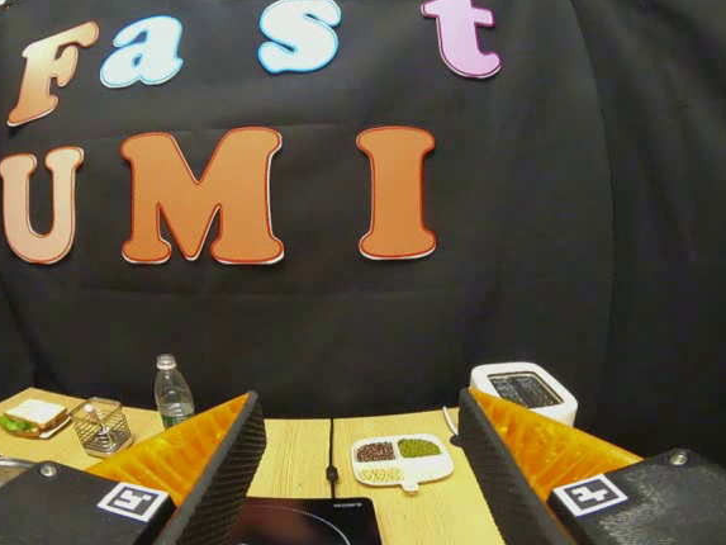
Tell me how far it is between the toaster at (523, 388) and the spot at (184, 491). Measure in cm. about 54.4 centimetres
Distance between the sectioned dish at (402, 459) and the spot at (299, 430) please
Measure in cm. about 24.1 centimetres
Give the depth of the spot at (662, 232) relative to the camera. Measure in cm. about 75.2 centimetres
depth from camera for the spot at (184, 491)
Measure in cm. about 8.5 centimetres
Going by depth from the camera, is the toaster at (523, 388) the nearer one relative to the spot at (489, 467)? no
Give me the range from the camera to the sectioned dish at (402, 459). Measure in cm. about 61.3 centimetres
